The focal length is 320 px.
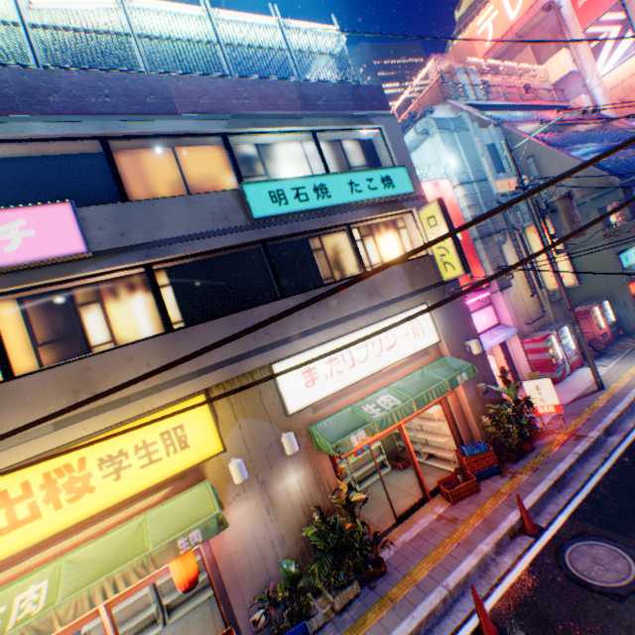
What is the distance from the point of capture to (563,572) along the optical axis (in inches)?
238

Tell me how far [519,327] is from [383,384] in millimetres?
9311

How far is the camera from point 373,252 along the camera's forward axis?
10.3 m

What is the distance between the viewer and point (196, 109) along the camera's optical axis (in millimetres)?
7930

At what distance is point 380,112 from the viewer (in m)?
10.7

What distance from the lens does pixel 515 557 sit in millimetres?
6695

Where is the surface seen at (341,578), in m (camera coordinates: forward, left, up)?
(6.61, -0.51, -5.44)

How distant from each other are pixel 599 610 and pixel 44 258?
37.7 feet

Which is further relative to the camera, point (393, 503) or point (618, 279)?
point (618, 279)

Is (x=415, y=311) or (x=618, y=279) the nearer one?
(x=415, y=311)

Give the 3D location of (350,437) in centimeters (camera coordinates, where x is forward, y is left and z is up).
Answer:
(729, -76, -275)

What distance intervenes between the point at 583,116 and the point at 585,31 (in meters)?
10.8

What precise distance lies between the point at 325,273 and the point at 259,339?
10.1 feet

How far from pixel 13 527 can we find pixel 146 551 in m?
2.25

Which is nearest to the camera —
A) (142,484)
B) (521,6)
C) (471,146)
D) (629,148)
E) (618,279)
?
(142,484)

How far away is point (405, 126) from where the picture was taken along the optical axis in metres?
23.1

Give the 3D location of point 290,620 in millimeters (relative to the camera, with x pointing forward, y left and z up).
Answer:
(6562, 564, -6265)

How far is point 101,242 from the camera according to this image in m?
6.55

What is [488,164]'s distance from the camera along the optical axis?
1557cm

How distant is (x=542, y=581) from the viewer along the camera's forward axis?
19.7ft

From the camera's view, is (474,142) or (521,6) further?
(521,6)

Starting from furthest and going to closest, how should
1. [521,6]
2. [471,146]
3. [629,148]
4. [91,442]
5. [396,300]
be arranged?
[521,6] → [629,148] → [471,146] → [396,300] → [91,442]

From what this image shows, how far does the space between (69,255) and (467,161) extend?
611 inches
